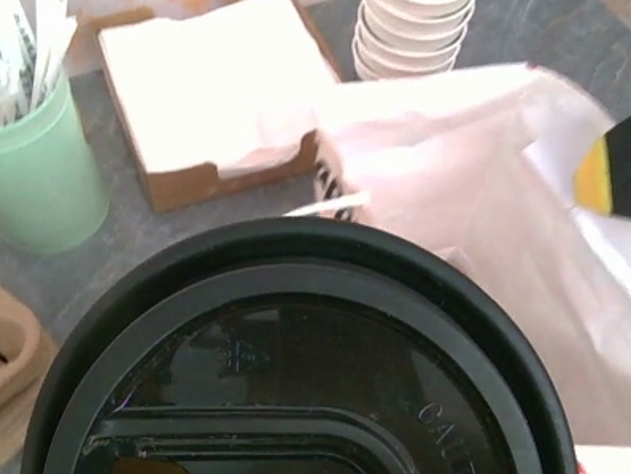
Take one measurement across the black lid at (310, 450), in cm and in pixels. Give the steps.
Actual span ≈ 8.1 cm
Edge pixels: (27, 450), (571, 450)
Span in pixels = 571 - 27 = 544 px
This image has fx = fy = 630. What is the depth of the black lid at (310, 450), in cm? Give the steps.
Distance from the camera = focal length × actual span / span in pixels = 630 × 8.1 / 544 = 9.4 cm
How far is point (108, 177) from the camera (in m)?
0.601
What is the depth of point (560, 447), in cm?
9.2
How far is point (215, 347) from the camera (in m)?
0.091
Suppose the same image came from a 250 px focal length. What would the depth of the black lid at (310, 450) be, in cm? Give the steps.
Distance from the camera = focal length × actual span / span in pixels = 250 × 8.1 / 544 = 3.7 cm
